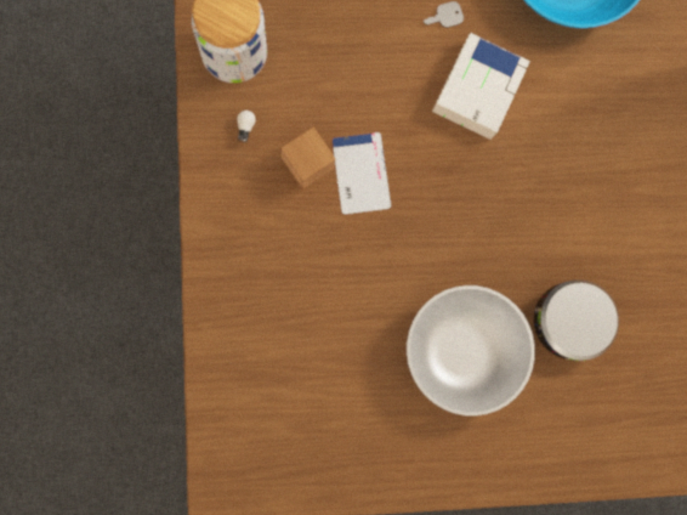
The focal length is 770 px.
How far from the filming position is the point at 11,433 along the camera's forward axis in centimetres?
140.7

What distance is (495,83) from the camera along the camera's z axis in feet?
2.79

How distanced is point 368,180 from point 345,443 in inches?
11.29

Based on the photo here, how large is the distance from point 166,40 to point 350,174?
819mm

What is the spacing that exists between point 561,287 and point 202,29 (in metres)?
0.45

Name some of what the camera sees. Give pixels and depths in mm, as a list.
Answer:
- box [481,86]: 848 mm
- can [575,320]: 816 mm
- bowl [470,350]: 837 mm
- block [308,157]: 814 mm

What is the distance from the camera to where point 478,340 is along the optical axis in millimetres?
839

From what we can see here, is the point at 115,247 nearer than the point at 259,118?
No

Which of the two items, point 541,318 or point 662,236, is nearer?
point 541,318

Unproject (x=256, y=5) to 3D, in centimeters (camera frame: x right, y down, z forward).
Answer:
(-8.5, -24.7, 76.2)

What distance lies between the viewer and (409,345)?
2.610 feet

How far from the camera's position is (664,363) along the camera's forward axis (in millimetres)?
852

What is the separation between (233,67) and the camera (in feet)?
2.66

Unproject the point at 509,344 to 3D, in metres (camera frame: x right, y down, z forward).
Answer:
(0.178, 0.093, 0.830)

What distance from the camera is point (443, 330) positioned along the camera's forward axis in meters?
0.84

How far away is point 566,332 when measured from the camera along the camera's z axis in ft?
2.67

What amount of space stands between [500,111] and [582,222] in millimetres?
155
